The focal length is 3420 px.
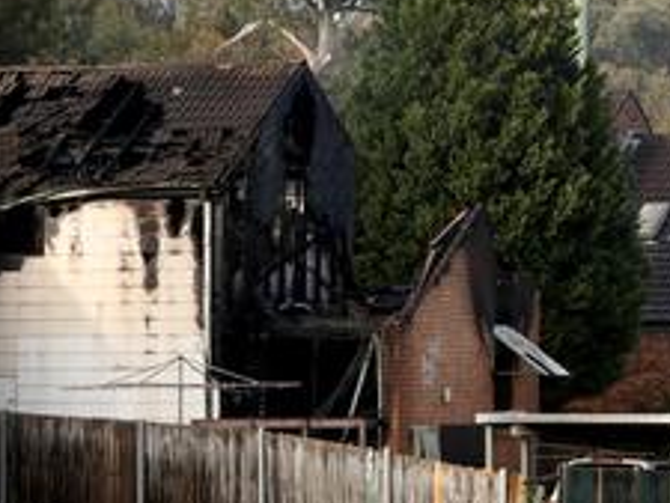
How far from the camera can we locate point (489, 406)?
6201 centimetres

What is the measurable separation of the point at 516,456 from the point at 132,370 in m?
7.14

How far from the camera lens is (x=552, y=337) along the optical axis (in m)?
66.1

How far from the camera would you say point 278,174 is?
61.4 m

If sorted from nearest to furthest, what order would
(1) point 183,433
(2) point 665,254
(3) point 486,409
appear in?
(1) point 183,433
(3) point 486,409
(2) point 665,254

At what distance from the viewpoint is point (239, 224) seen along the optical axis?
59717 mm

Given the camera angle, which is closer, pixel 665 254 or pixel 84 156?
pixel 84 156

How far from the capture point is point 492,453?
194 ft

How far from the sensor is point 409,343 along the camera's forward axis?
59469 millimetres

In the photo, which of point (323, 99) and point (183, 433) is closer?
point (183, 433)

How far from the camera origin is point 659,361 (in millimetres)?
74956

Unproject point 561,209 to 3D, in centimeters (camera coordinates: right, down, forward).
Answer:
(432, -79, 6520)

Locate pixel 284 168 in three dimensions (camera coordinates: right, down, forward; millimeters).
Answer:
(-912, -1502, 61710)

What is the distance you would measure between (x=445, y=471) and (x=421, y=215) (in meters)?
17.1

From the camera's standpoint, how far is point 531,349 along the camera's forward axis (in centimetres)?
6225

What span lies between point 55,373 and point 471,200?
1010 centimetres

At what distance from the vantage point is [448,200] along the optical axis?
65.7 metres

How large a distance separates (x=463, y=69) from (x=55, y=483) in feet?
50.0

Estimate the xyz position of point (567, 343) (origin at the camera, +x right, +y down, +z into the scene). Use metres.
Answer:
(4.51, 1.79, 66.31)

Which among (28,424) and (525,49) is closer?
(28,424)

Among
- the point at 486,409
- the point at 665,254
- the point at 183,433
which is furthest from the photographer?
the point at 665,254

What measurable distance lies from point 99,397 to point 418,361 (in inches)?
221

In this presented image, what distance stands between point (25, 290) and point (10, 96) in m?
5.27
